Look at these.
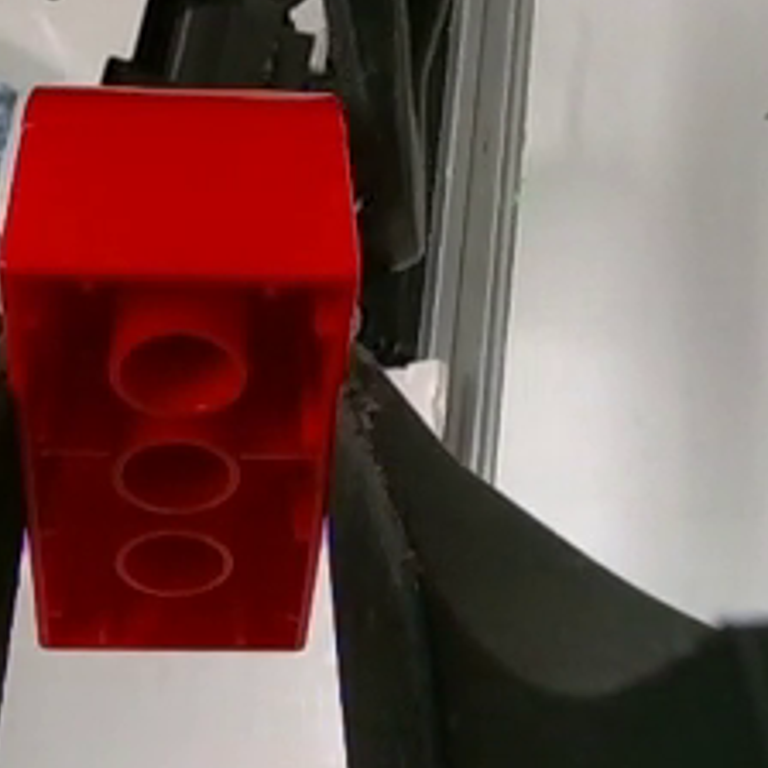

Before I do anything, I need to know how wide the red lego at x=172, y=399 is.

roughly 3.1 centimetres

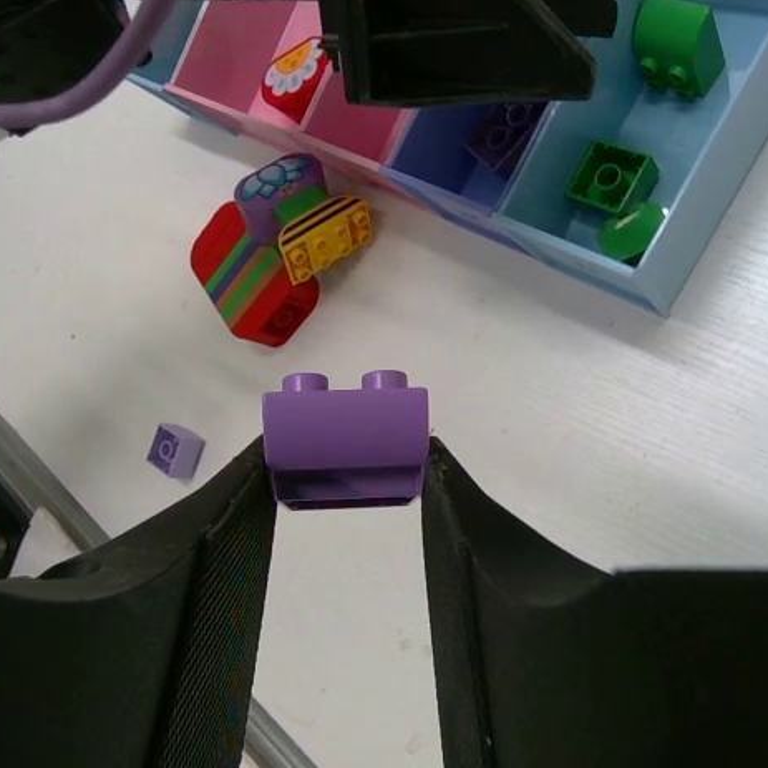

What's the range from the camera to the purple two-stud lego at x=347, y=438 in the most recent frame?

Maybe 12.5 centimetres.

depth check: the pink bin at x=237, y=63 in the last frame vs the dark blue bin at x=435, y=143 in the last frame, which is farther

That's the pink bin.

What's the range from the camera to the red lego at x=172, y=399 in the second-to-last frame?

That's 12.5 centimetres.

